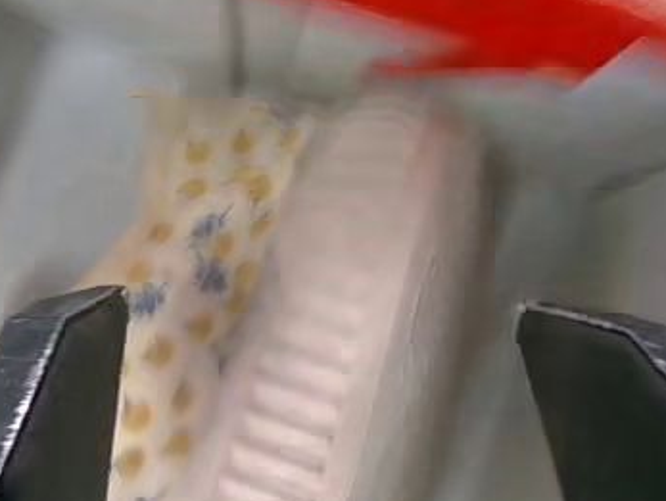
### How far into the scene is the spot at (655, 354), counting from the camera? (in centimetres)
About 7.6 centimetres

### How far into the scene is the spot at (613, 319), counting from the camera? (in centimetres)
About 8.4 centimetres

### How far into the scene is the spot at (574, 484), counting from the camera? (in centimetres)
About 9.2 centimetres

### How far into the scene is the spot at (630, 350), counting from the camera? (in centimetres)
About 7.9 centimetres

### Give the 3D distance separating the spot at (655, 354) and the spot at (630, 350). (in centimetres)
About 0.3 centimetres

